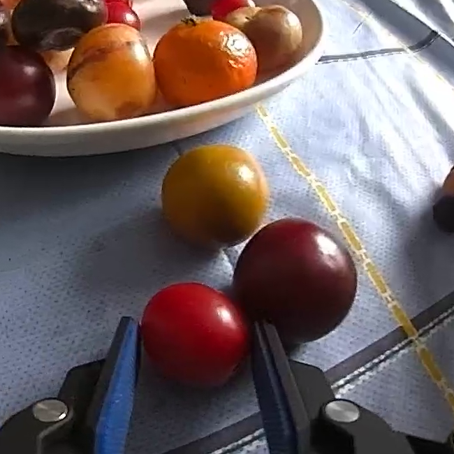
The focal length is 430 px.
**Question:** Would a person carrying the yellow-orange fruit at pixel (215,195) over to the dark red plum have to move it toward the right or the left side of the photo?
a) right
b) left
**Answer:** a) right

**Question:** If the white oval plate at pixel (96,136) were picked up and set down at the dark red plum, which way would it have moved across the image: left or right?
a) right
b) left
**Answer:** a) right

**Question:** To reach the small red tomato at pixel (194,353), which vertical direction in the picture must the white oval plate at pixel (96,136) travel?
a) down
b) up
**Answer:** a) down

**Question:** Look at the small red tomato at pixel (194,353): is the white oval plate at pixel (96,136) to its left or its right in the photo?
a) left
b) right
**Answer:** a) left

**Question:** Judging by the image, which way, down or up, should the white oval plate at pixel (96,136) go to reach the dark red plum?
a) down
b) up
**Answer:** a) down

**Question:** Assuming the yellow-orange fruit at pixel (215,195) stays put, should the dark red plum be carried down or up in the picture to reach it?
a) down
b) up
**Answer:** b) up

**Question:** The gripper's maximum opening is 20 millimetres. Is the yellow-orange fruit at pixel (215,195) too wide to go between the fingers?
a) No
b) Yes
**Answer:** b) Yes

